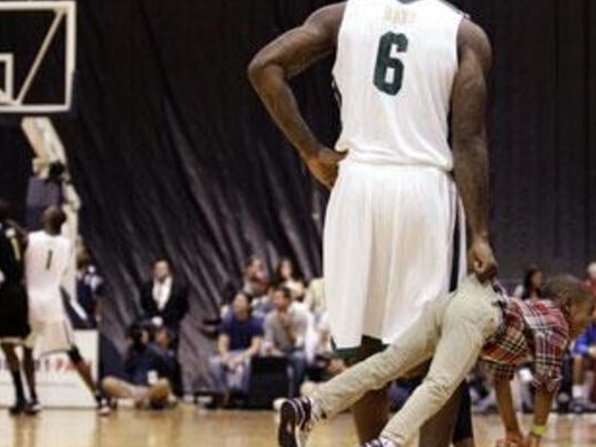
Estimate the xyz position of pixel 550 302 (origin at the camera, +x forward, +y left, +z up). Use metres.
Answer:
(7.39, -1.01, -0.32)

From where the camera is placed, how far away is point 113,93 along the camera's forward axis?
2373 cm

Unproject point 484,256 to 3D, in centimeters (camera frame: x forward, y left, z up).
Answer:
(663, -67, -12)

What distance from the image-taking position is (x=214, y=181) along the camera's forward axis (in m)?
23.4

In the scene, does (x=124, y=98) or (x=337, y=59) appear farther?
(x=124, y=98)

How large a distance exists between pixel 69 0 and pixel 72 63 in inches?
170

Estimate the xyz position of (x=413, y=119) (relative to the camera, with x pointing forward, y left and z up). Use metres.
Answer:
(6.66, -0.42, 0.38)

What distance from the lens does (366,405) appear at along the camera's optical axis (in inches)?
273

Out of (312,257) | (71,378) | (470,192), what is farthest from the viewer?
(312,257)

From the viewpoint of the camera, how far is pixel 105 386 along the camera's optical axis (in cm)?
1973

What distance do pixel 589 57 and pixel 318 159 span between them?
16.0 metres

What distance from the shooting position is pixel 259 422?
1727 centimetres

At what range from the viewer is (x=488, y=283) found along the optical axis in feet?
22.2

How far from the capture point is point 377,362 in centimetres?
664

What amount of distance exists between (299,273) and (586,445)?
373 inches

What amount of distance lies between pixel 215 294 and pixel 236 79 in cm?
275

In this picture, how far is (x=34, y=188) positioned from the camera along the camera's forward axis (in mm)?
19954

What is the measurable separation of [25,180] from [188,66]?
2.63 meters

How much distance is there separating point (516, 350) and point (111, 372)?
14192 millimetres

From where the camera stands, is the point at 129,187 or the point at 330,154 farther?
the point at 129,187

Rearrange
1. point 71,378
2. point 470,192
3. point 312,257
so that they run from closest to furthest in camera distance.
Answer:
point 470,192
point 71,378
point 312,257

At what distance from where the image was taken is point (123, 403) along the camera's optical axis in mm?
20263
